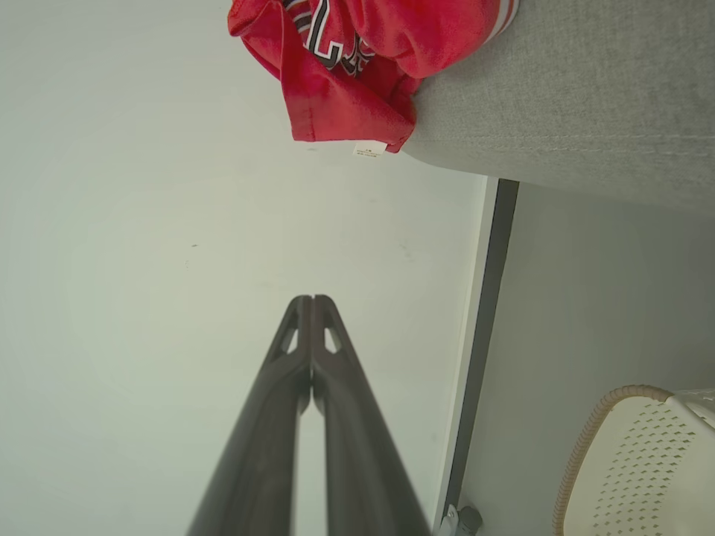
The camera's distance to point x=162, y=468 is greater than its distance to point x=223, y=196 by 17.1 cm.
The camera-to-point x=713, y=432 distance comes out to 29.6 cm.
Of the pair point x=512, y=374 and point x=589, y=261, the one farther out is point x=512, y=374.
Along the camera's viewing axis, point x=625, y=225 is 50.9 cm out.
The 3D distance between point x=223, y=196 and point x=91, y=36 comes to 27.8 cm.
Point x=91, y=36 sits 48.4 cm from the camera.
